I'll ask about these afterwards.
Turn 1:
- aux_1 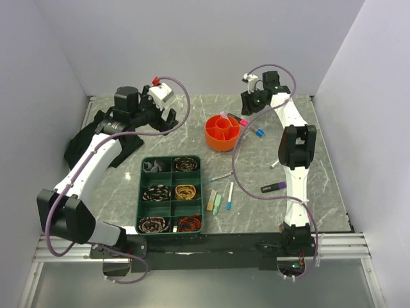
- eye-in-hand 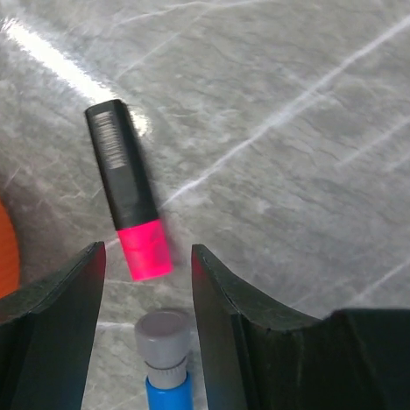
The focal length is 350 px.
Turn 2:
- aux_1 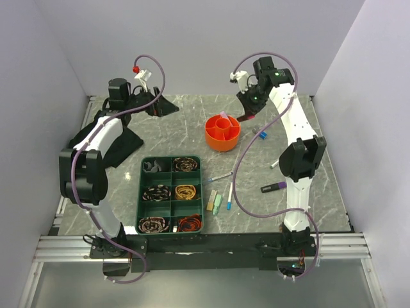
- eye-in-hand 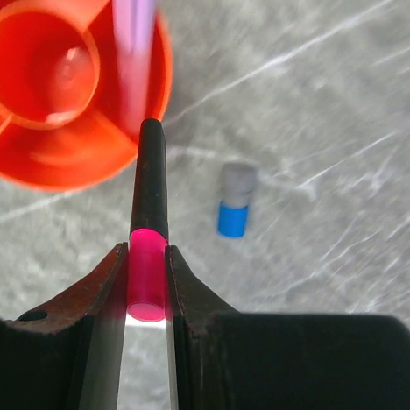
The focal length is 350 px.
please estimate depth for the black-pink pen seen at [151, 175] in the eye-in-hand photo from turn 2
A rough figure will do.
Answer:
17 cm
